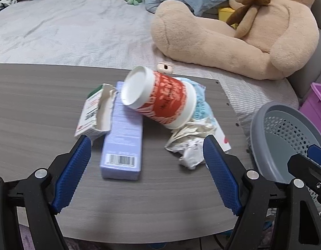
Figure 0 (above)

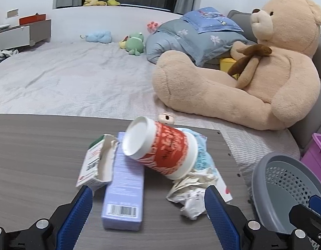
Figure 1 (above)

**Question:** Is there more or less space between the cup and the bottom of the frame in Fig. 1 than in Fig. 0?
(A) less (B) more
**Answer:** A

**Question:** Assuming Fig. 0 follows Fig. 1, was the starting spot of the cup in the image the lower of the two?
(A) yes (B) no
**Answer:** A

